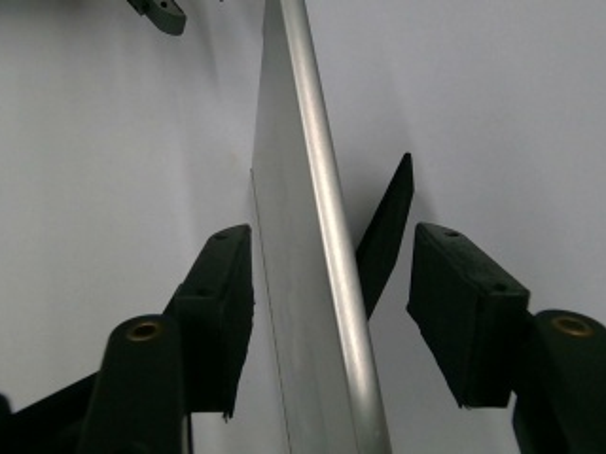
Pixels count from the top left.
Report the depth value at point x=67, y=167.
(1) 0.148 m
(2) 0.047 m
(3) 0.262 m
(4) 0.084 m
3
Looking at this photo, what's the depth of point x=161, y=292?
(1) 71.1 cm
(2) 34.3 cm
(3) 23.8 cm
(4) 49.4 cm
3
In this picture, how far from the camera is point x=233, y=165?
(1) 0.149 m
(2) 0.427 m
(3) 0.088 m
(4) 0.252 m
4
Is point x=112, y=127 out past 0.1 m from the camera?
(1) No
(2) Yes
2
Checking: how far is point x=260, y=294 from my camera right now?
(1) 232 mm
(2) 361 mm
1
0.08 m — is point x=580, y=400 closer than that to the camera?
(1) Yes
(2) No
1
